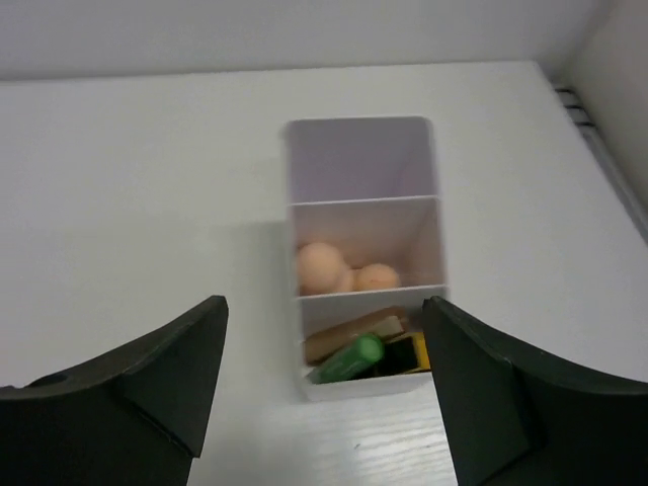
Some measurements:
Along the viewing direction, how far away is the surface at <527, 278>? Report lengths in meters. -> About 0.35 m.
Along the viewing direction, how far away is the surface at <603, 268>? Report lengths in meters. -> About 0.36 m.
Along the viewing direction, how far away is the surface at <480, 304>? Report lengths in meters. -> About 0.33 m.
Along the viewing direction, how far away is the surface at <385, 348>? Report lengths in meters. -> About 0.24 m.
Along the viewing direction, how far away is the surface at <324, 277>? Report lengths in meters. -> About 0.25 m.
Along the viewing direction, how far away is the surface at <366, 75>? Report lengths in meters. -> About 0.46 m.
